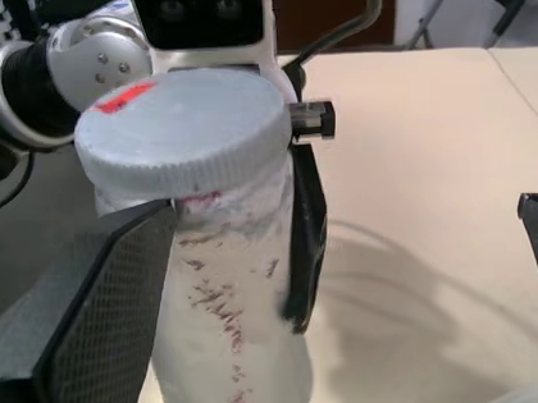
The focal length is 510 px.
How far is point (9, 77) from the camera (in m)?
0.278
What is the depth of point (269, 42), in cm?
18.3
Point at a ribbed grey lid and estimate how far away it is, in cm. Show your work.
Location: (185, 133)
Endpoints: (78, 152), (288, 115)
Span in pixels = sqrt((288 - 78)^2 + (152 - 115)^2) = 213 px
Real span: about 4.7 cm
Depth = focal length * real span / span in pixels = 510 * 4.7 / 213 = 11.3 cm
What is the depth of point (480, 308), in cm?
32.6
